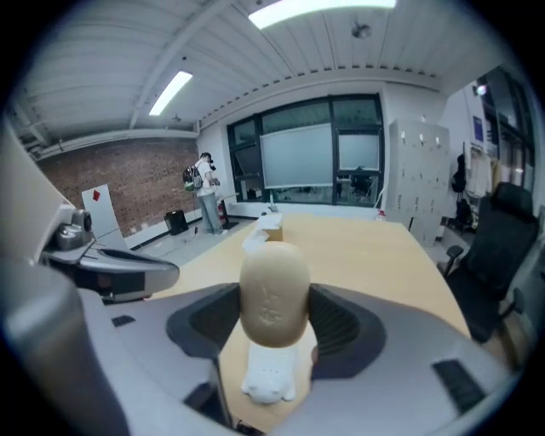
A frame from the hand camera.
The surface at (324,131): less than 0.96 m from camera? no
From where the camera sits, does the surface at (365,159) lie nearer than the surface at (168,230)? yes
i need the depth for the surface at (259,135)
Reply in plain English. Seen from the camera, the surface at (259,135) lies at a depth of 2.63 m.
